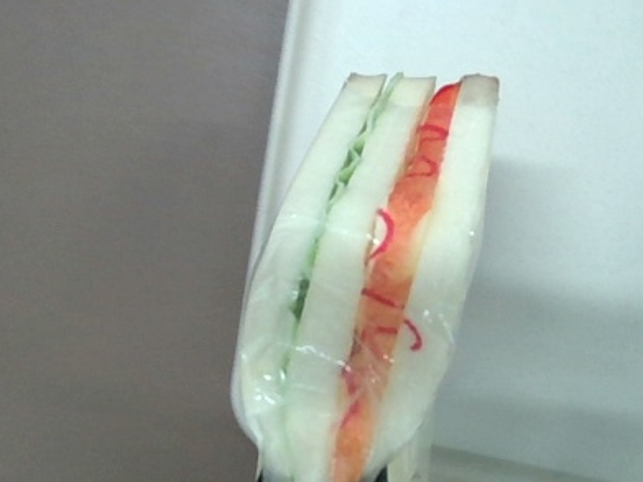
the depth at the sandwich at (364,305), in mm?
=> 136 millimeters
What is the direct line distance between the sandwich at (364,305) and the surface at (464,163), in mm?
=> 48 millimeters
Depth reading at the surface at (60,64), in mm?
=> 325 millimeters
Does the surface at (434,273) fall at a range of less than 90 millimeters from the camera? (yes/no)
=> no
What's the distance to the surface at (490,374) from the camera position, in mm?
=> 303 millimeters
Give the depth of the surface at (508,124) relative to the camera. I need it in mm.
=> 287 millimeters
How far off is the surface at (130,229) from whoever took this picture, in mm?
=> 330 millimeters
